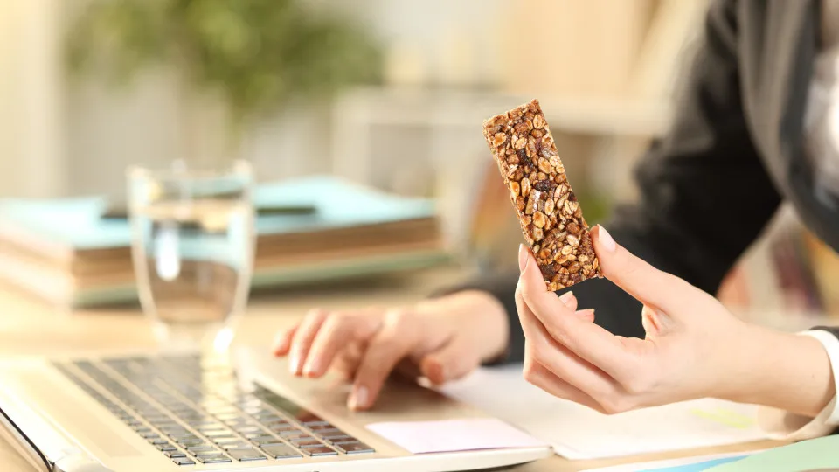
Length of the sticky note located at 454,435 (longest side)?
4in

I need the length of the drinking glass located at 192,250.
5in

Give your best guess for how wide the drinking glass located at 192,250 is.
3in

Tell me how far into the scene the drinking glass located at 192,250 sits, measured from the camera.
45in

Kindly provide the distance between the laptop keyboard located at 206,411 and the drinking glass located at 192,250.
9in

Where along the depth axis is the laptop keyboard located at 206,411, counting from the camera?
37in

